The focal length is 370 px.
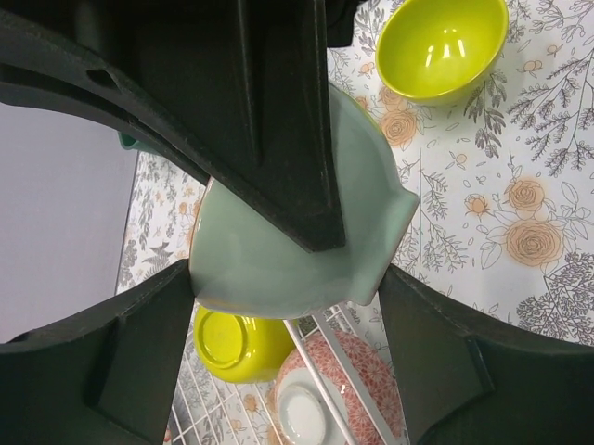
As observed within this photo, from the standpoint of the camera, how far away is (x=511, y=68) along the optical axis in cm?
33.4

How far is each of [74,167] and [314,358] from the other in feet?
1.707

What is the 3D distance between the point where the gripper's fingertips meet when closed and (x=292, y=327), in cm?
12.0

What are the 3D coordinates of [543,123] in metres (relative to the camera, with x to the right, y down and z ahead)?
(0.221, -0.089, 0.313)

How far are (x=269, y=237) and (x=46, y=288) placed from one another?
58.6 centimetres

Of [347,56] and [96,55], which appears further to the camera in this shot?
[347,56]

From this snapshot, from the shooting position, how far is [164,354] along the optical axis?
4.36 inches

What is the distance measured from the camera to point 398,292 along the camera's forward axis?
0.393 ft

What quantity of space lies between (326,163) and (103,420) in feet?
0.286

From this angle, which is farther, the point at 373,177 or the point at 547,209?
the point at 547,209

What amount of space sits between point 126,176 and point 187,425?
43.7cm

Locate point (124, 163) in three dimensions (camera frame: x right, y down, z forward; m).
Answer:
(-0.304, -0.115, 0.667)

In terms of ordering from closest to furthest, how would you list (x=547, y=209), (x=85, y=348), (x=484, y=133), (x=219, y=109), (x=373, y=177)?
(x=85, y=348)
(x=219, y=109)
(x=373, y=177)
(x=547, y=209)
(x=484, y=133)

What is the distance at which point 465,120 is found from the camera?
1.146ft

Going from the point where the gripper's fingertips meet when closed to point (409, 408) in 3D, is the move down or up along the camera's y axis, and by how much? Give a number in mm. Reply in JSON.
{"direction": "down", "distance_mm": 37}

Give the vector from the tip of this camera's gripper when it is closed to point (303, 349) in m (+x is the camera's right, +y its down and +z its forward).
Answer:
(0.011, 0.067, 0.099)

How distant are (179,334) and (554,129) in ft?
1.127

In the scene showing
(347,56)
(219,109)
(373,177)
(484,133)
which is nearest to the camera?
(219,109)

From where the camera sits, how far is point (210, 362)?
0.344 m

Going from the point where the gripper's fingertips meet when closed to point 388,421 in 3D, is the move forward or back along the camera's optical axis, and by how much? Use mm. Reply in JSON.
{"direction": "forward", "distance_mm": 127}

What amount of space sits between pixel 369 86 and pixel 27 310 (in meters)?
0.579

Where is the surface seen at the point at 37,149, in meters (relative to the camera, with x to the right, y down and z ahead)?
(-0.384, -0.116, 0.548)

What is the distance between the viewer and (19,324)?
533 millimetres

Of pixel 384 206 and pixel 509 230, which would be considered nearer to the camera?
pixel 384 206

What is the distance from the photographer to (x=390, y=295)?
13.0cm

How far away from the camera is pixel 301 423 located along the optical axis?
0.920ft

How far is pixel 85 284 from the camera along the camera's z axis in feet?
2.007
